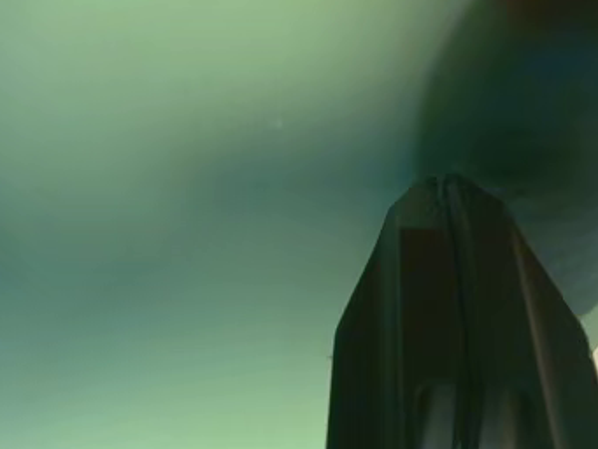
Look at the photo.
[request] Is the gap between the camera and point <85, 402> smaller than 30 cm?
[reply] Yes.
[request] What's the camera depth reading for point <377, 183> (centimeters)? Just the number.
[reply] 16.1
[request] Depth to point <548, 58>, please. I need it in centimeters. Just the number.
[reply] 13.9
